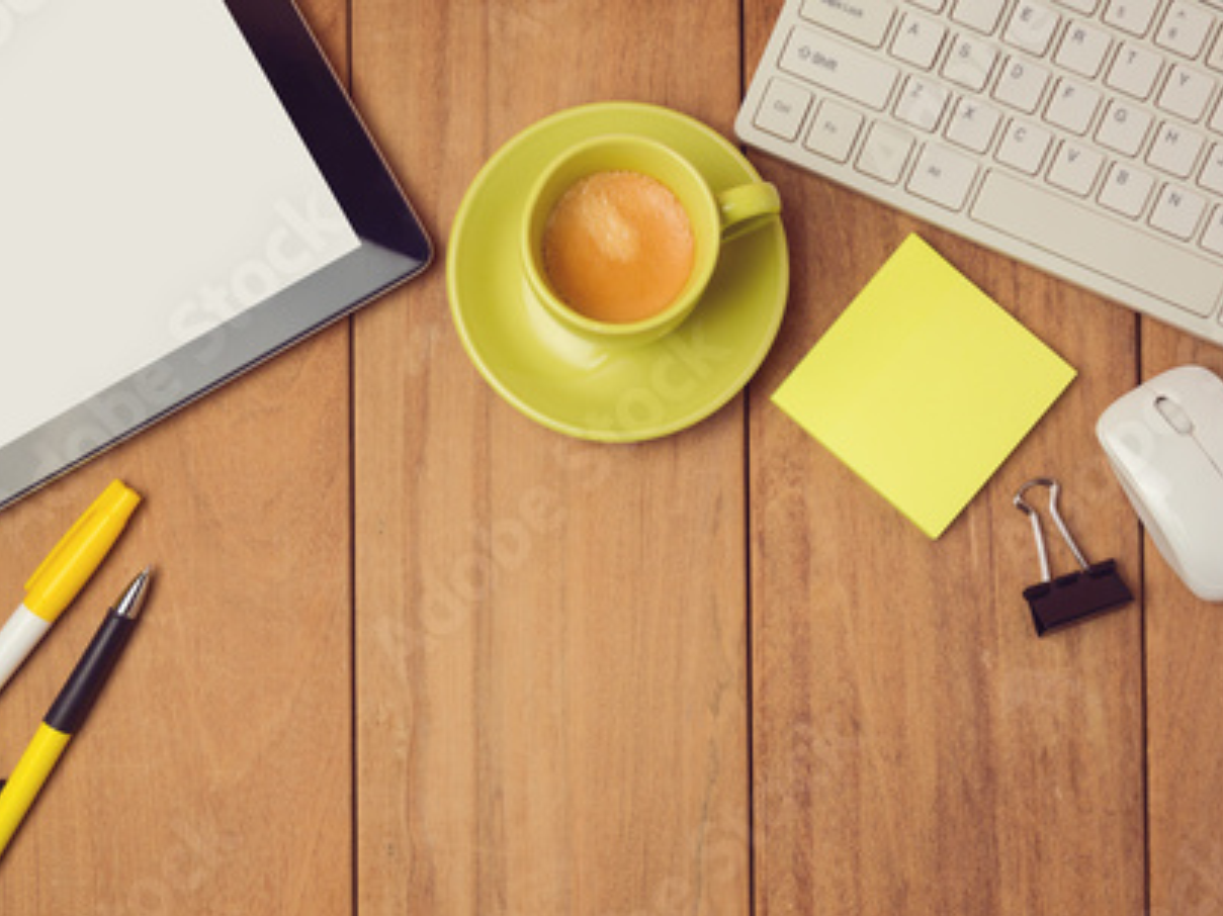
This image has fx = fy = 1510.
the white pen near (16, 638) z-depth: 53cm.
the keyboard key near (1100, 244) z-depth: 52cm.
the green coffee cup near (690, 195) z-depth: 49cm.
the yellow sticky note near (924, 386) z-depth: 53cm.
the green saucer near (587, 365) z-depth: 52cm.
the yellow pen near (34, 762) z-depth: 53cm.
